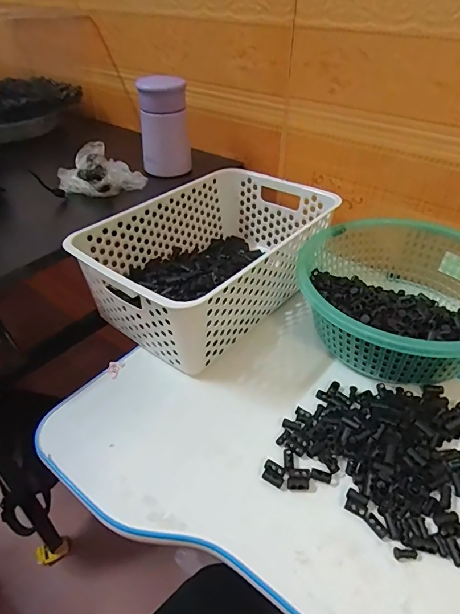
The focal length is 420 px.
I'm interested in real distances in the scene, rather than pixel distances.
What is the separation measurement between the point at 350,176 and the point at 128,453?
18.27 inches

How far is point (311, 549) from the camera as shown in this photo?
12.66 inches

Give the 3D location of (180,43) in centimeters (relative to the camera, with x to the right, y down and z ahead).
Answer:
(-8.6, -46.1, 72.9)

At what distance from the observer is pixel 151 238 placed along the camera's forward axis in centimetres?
56.9

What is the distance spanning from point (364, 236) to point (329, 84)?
0.681ft

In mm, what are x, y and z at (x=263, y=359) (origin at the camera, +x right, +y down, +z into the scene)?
(39, 60, 478)

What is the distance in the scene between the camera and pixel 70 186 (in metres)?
0.577

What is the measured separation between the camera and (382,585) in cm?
30.2

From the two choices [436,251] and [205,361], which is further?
[436,251]

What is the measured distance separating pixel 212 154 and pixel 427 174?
12.73 inches

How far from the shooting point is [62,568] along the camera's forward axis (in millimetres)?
893

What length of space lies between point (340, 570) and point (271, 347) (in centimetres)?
23.7

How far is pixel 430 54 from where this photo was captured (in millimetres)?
465

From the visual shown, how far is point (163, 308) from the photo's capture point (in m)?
0.397

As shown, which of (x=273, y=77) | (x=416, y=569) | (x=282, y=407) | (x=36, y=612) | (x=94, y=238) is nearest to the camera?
(x=416, y=569)

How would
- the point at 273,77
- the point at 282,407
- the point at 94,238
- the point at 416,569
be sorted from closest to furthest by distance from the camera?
the point at 416,569 → the point at 282,407 → the point at 94,238 → the point at 273,77

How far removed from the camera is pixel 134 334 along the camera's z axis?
468 millimetres

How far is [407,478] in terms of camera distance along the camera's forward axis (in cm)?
35.3

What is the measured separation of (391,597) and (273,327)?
290 mm

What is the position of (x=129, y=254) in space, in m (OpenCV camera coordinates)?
(-0.132, -0.069, 0.547)

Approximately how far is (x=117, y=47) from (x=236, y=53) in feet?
0.927

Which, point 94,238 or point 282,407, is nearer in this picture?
point 282,407

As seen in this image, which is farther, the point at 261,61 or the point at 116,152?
the point at 116,152
